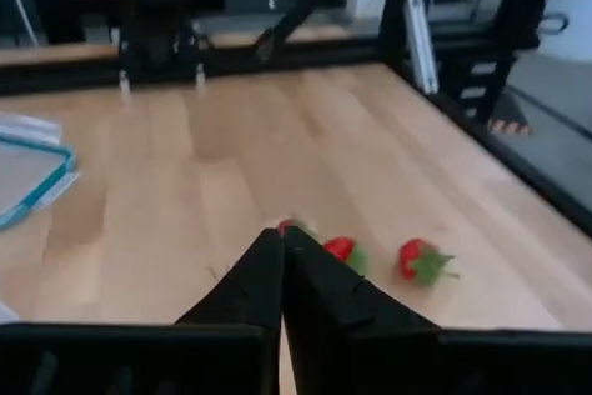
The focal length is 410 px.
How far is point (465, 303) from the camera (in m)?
0.304
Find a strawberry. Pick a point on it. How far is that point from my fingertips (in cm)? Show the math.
Where the fingertips would meet: pixel (279, 245), depth ≈ 11.0 cm
Strawberry: pixel (422, 263), depth ≈ 30.2 cm
Forward = object depth - fingertip depth = 30.2 - 11.0 = 19.2 cm
Right of the fingertips ≈ 12.5 cm
Down from the fingertips ≈ 4.7 cm
Straight-line distance = √(forward² + right² + down²) = √(19.2² + 12.5² + 4.7²) = 23.4 cm
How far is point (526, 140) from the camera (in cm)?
193.4
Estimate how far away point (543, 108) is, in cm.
220.3
